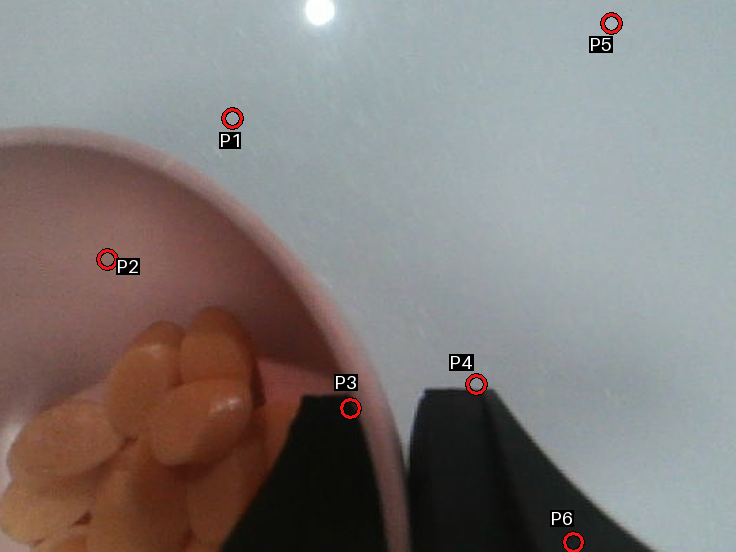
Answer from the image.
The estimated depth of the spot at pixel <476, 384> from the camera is 18.5 centimeters.
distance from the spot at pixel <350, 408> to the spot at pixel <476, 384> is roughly 8.2 centimeters
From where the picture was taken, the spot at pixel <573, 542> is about 7.4 centimeters away.
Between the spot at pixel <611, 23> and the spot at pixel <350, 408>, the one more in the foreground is the spot at pixel <350, 408>.
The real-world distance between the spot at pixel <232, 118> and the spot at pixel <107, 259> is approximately 7.6 centimeters.
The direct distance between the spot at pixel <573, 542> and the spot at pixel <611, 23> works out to 16.2 centimeters.
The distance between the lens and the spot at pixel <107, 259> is 14.7 centimeters.
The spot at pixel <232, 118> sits 20.7 centimeters from the camera.
